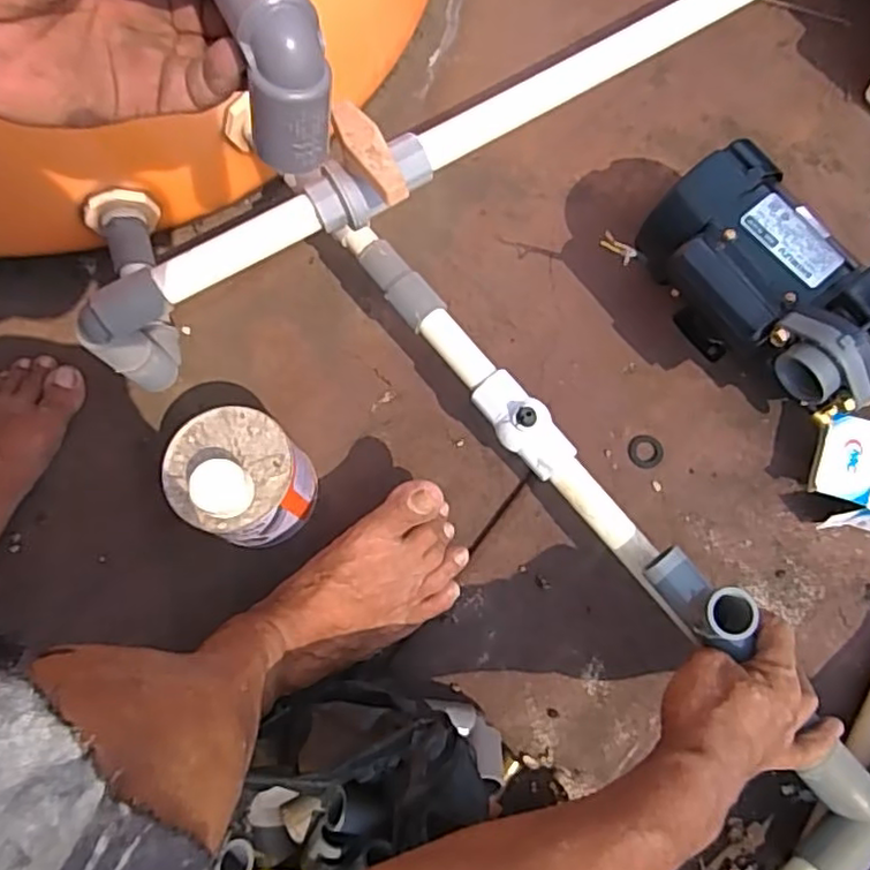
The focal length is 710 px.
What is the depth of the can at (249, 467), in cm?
57.8
